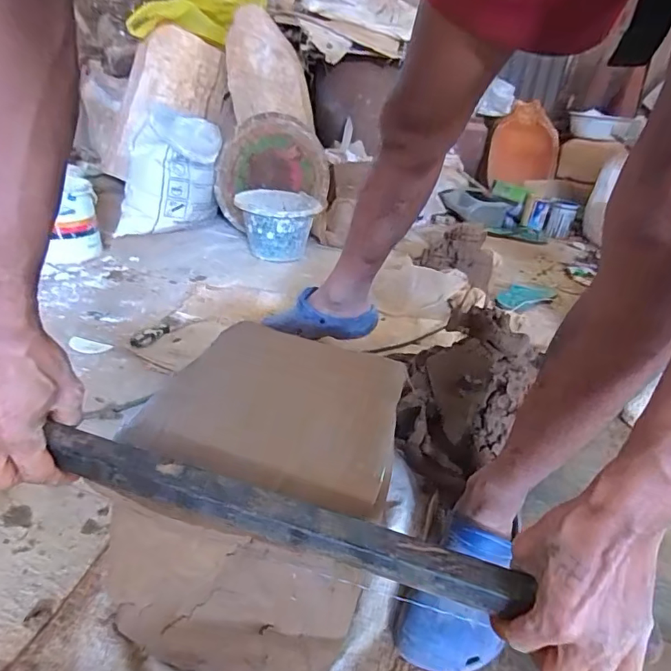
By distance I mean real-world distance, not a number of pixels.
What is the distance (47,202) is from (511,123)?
2.38 meters

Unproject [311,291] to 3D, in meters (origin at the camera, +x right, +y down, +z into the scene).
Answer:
(-0.046, -0.083, 0.986)

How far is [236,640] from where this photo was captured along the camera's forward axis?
1.419 ft

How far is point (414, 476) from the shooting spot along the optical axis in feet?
2.37

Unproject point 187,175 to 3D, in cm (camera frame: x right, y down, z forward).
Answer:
(-45.7, -49.0, 159.3)

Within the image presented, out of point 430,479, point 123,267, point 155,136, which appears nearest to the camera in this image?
point 430,479

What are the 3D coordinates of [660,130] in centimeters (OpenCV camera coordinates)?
(22.3, -13.7, 33.9)

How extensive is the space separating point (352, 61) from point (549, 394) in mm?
1707

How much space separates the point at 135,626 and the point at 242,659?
12.4 cm

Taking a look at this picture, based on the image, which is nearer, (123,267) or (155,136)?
(123,267)

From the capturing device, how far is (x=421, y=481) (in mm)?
725

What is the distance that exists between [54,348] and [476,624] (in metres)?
0.49

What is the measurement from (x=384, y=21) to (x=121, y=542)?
1.97m

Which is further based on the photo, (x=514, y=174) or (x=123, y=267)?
(x=514, y=174)

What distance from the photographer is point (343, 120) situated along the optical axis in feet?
6.29

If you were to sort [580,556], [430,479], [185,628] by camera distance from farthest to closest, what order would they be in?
[430,479] → [185,628] → [580,556]

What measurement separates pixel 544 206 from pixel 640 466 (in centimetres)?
195.8

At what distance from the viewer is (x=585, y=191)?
6.888 feet

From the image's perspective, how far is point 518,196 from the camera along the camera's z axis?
204.9 cm

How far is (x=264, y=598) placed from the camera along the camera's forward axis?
413mm

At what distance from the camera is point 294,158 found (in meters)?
1.60

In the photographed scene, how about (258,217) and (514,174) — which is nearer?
(258,217)

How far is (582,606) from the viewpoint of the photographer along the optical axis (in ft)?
0.96
